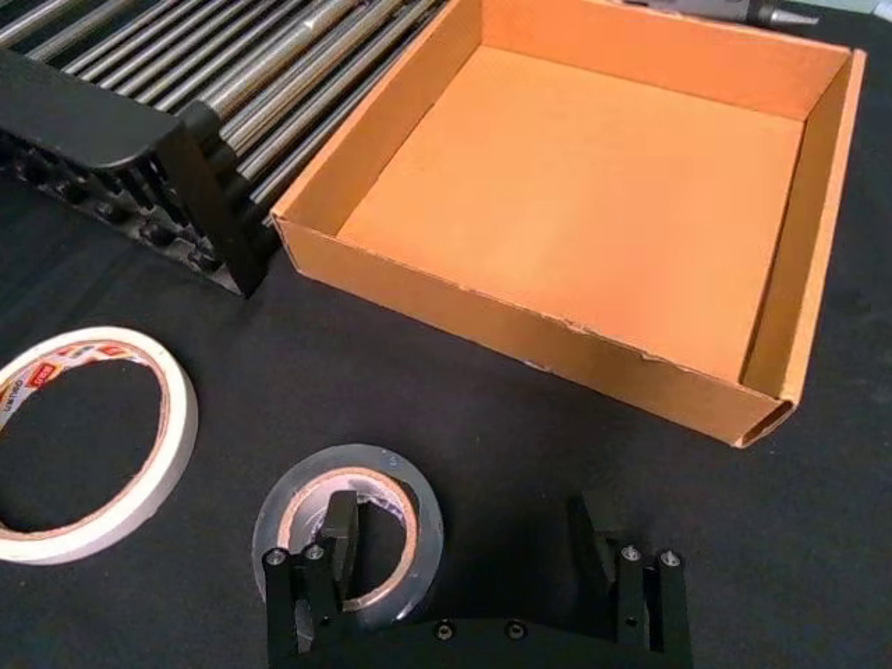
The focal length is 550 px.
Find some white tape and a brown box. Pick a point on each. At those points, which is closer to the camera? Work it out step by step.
White tape: at (66, 351), depth ≈ 22.8 cm
Brown box: at (590, 187), depth ≈ 27.1 cm
Compare the depths: 22.8 < 27.1
Closer to the camera: white tape
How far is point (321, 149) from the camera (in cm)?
26.2
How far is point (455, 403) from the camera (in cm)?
21.6
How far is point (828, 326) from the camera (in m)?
0.224
